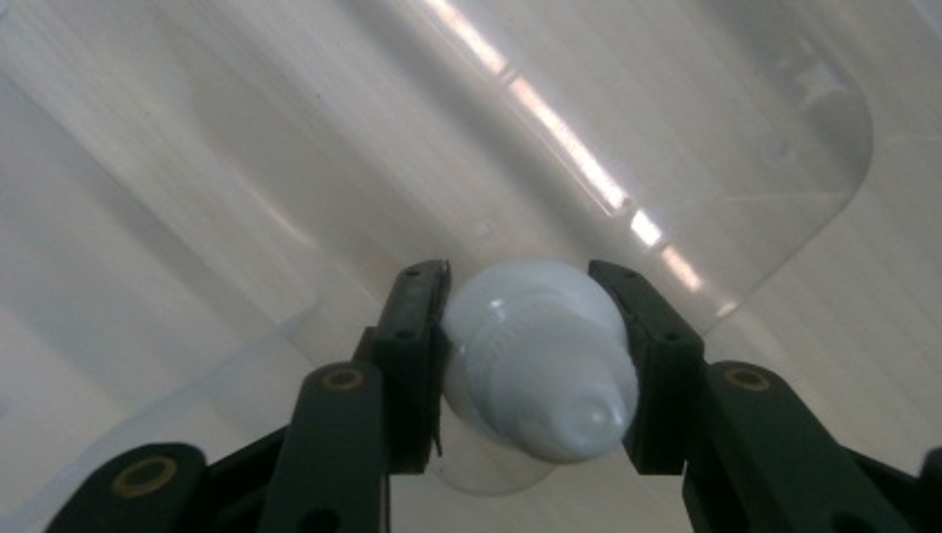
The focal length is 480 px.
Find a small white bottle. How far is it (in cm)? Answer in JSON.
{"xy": [534, 367], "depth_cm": 6.8}
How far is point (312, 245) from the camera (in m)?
0.152
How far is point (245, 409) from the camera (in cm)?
16.3
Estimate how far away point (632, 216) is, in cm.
14.9
